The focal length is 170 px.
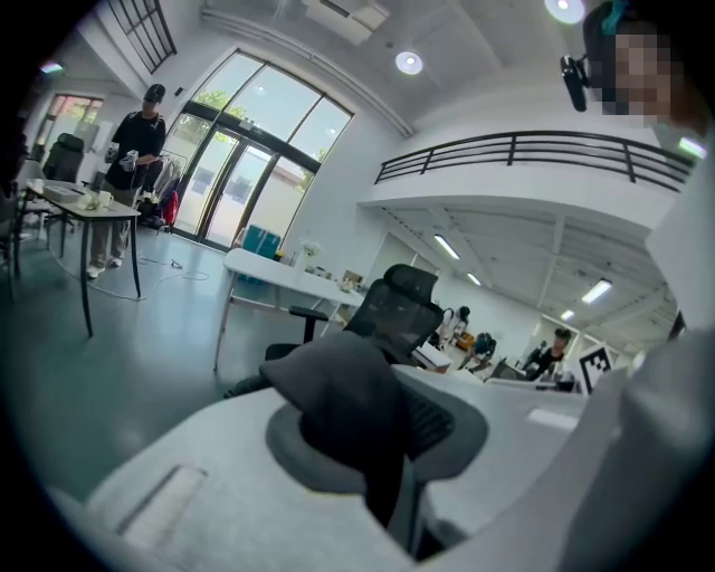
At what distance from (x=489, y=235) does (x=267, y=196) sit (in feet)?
15.436

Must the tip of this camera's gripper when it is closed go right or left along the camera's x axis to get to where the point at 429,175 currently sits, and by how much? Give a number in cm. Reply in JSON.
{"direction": "right", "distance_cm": 102.0}

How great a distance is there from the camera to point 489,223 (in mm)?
2426

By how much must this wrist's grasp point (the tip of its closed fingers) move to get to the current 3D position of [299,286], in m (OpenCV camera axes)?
(-0.438, -0.034, 0.944)

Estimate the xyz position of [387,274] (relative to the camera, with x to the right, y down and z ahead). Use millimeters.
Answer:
(131, -58, 1036)

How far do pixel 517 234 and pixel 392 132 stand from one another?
162.36 inches

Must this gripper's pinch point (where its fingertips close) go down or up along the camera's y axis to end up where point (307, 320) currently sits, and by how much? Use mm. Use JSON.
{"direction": "down", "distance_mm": 160}

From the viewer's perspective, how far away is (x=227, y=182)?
2660mm

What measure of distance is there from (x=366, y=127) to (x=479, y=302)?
253.92 inches

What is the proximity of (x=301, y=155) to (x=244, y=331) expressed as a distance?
3839 millimetres

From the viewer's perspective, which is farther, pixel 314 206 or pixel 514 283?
pixel 514 283

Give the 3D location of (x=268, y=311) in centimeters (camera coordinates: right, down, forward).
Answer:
(-75.7, 21.5, 119.6)

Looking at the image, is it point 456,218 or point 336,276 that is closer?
point 456,218

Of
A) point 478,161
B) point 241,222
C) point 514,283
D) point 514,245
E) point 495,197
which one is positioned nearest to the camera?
point 495,197

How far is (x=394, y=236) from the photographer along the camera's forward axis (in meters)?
4.946

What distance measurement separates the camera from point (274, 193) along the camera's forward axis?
128.05 inches

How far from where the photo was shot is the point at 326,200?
3688 mm

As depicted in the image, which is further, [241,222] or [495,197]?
[241,222]

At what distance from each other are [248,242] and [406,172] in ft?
10.688

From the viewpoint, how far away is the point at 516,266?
3177 mm

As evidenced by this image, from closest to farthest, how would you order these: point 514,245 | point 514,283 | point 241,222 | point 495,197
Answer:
point 495,197 → point 514,245 → point 241,222 → point 514,283

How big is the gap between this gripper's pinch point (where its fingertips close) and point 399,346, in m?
0.764

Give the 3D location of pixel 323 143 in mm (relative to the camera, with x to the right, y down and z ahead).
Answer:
(-1027, -3380, 3306)

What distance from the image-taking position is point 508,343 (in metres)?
4.269

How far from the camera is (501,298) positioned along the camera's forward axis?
4802 millimetres

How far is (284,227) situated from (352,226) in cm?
167.9

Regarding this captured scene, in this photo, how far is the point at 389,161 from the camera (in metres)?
3.696
